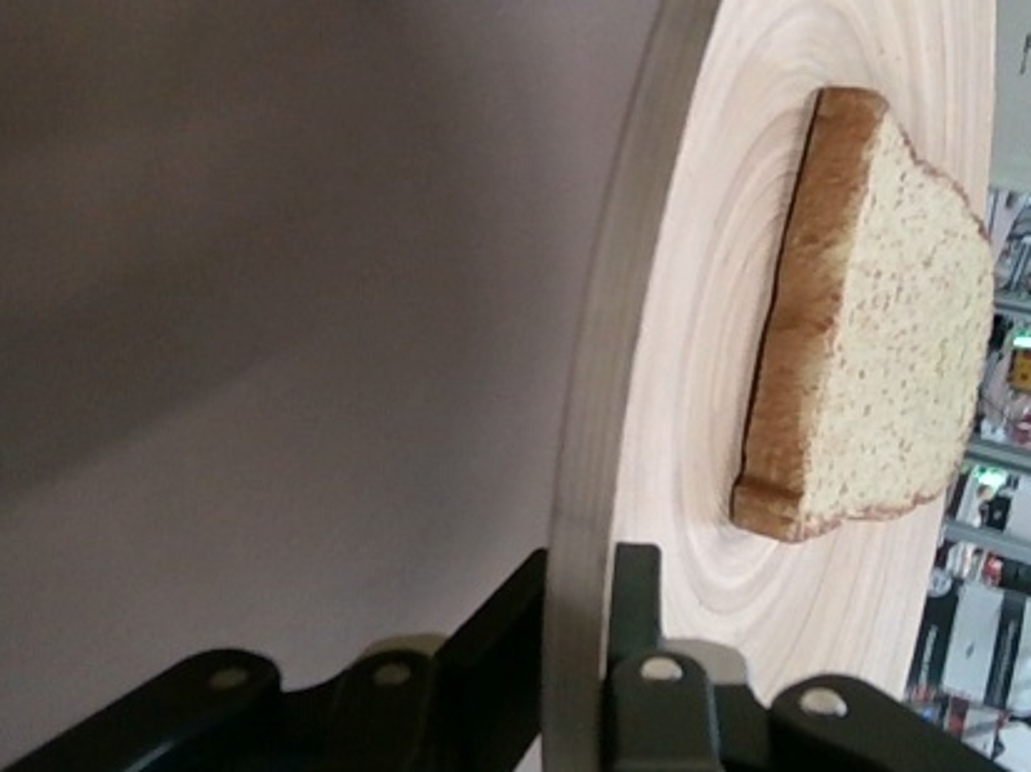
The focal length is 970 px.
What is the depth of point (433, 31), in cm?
29.1
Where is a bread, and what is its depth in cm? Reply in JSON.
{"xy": [884, 321], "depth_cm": 24.5}
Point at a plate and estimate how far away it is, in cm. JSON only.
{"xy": [835, 36], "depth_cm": 22.2}
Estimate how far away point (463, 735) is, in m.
0.106
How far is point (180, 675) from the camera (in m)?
0.111
